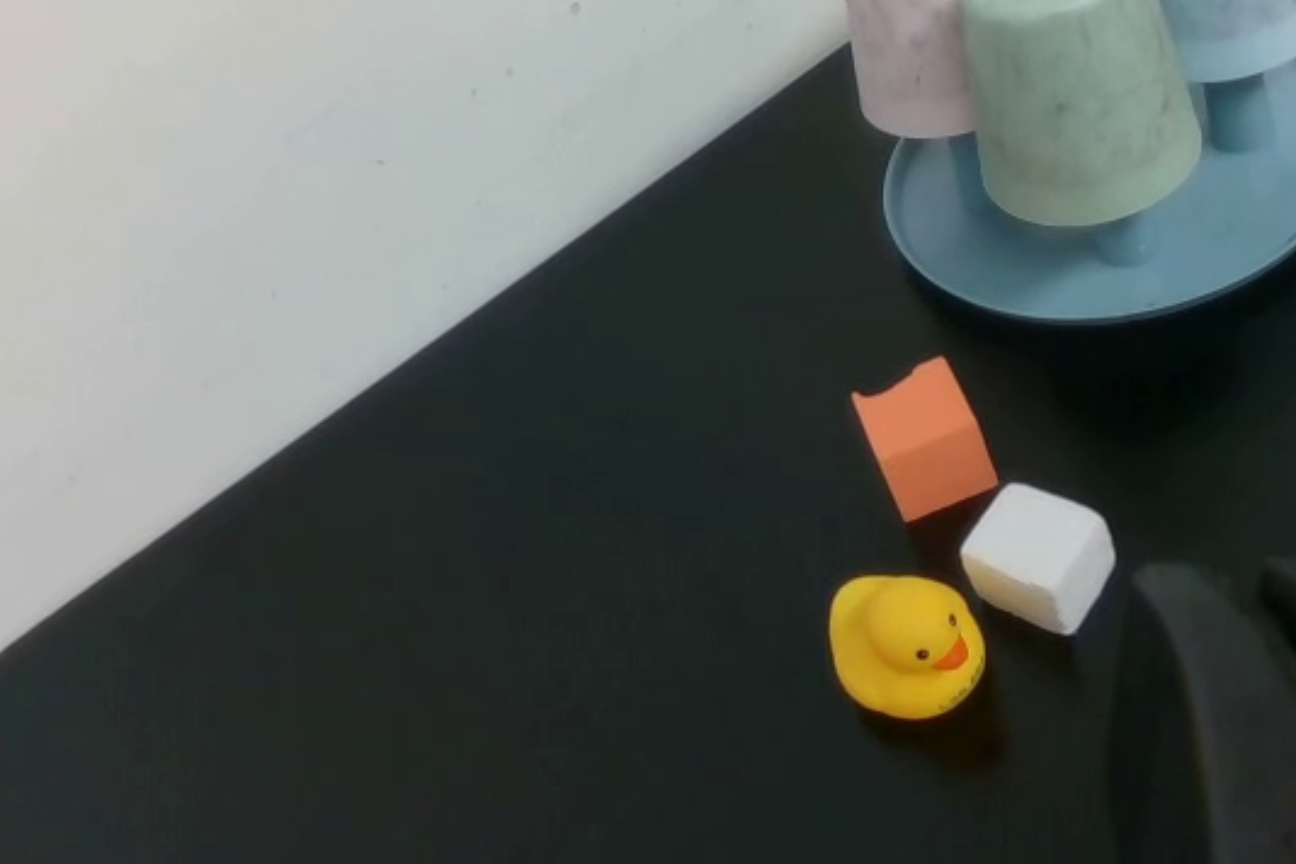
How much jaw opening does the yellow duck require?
45 millimetres.

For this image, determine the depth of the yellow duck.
427 millimetres.

